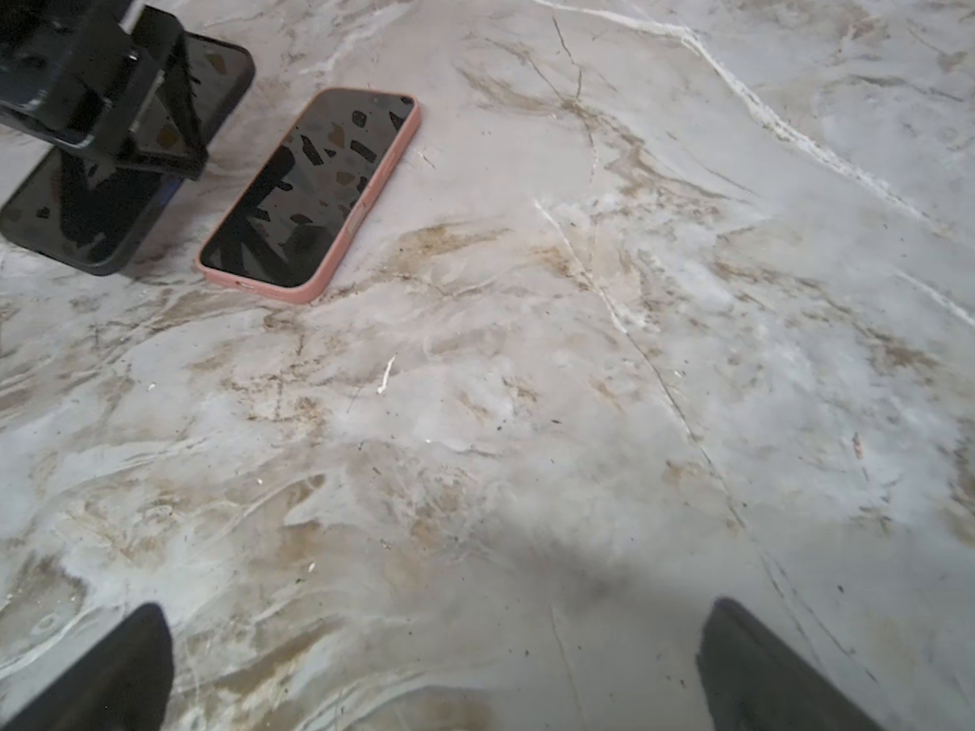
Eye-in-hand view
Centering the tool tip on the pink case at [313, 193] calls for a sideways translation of six centimetres to the left.
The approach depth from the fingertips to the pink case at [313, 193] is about twenty-three centimetres.
